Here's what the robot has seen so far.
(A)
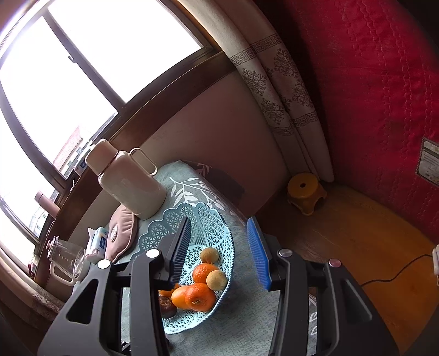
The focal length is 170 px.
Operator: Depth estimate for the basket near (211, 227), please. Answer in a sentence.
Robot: It's 0.261m away.
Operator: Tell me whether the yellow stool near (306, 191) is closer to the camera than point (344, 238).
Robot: no
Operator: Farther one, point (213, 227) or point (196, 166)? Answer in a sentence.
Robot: Point (196, 166) is the more distant one.
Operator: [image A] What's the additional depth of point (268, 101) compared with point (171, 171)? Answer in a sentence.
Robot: Depth difference is 0.120m.
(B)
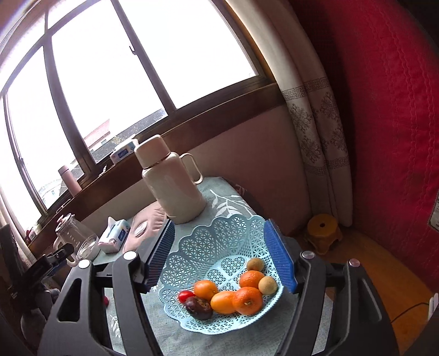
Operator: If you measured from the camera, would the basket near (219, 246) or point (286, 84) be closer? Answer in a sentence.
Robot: The basket near (219, 246) is the nearer one.
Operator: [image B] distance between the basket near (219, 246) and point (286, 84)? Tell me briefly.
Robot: Looks like 0.698m.
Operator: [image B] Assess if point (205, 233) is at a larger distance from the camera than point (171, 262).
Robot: yes
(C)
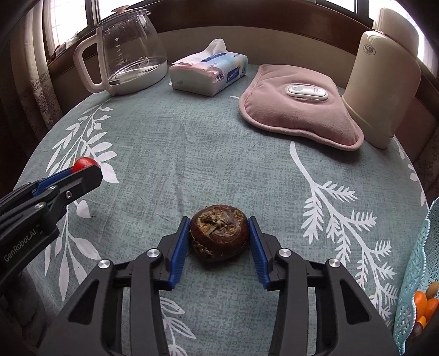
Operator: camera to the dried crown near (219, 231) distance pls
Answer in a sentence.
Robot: I'd say 0.103m.
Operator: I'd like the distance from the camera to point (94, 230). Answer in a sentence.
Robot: The camera is 0.122m from point (94, 230).
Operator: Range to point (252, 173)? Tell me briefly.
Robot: About 0.151m from the camera.
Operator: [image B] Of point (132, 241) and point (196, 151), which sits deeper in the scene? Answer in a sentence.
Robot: My answer is point (196, 151).
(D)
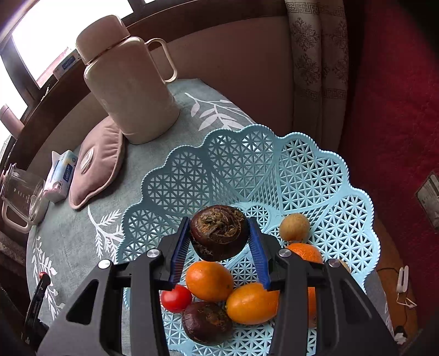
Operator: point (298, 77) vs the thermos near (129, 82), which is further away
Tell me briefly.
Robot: Point (298, 77).
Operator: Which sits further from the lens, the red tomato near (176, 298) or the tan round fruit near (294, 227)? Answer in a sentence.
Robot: That's the tan round fruit.
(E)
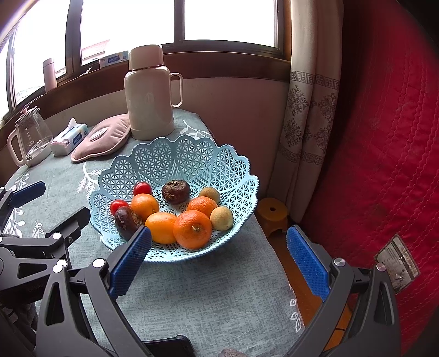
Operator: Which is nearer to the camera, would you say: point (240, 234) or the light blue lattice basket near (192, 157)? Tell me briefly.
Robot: Point (240, 234), it seems.
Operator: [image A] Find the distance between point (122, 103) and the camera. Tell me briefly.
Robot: Depth: 0.613m.
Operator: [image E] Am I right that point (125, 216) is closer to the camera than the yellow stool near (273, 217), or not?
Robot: yes
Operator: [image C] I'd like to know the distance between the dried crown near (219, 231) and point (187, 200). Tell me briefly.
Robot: roughly 0.048m
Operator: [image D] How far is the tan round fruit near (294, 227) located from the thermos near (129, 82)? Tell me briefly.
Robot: Just about 0.281m.
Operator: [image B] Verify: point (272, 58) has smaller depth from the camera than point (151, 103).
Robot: yes
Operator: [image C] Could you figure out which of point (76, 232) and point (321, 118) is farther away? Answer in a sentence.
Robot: Point (321, 118) is the farther one.
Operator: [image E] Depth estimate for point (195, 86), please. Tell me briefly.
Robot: Looks like 0.601m.
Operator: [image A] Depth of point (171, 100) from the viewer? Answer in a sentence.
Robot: It's roughly 0.611m from the lens.
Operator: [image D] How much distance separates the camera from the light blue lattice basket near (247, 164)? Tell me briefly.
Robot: Roughly 0.171m from the viewpoint.
